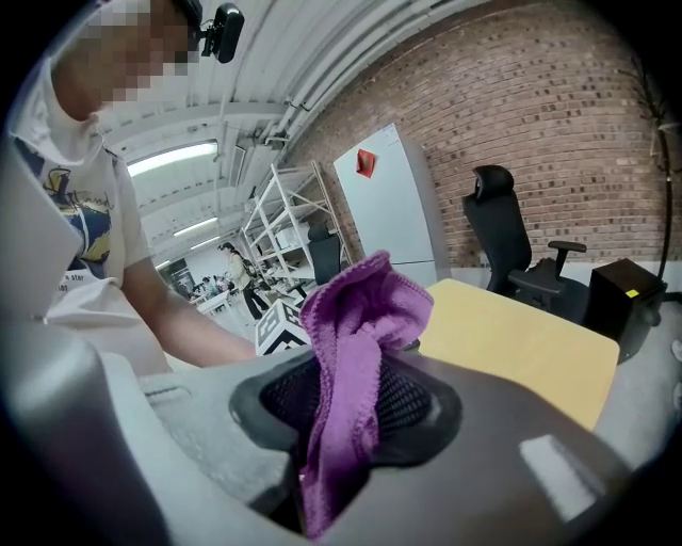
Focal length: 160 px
How much greater is the camera distance to the point at column 375, row 238 than to the cloth at column 357, row 341 (centimeters)? Format: JSON
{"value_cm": 98.7}
How much greater is the camera distance to the point at column 305, row 206 than to the point at column 372, row 153 (centimeters)? Format: JSON
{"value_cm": 96.0}
How much greater is the camera distance to the point at column 243, row 245 than to the point at column 343, row 175 (centimeters)? Format: JSON
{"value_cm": 368.7}
How much greater is the camera distance to the point at column 265, row 162 than to the point at column 425, row 245 (centimeters)? Format: JSON
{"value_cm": 135.5}
what is distance between the cloth at column 357, row 341 and the point at column 243, row 245
Answer in centimeters. Format: JSON
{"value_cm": 571.5}
Could you work out the distance between the point at column 425, row 245 and the point at column 305, row 206 (centimeters)? Format: JSON
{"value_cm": 142.0}
